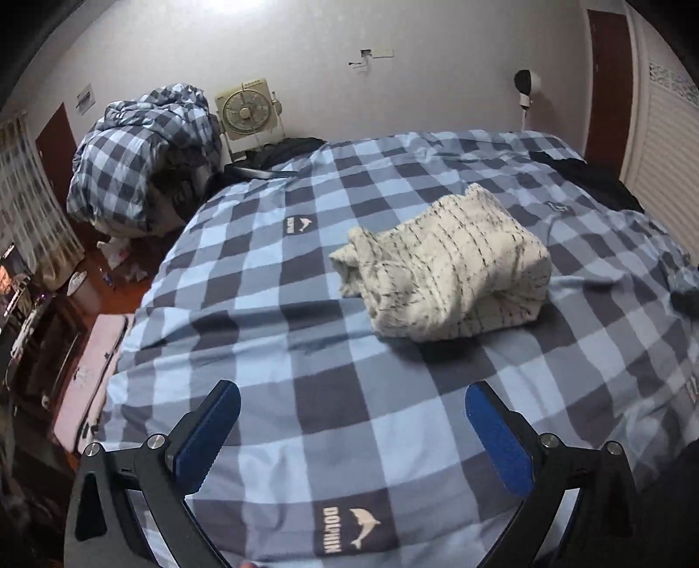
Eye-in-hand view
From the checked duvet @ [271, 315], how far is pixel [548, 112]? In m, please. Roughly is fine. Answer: 2.76 metres or so.
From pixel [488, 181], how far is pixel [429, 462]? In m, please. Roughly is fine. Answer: 0.64 metres or so.
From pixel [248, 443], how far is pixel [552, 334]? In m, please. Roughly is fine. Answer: 0.40 metres or so.
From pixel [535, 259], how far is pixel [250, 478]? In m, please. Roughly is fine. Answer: 0.38 metres or so.
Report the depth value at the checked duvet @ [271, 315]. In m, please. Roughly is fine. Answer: About 0.36 metres from the camera.
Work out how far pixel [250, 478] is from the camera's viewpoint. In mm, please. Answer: Roughly 226 millimetres from the viewpoint.
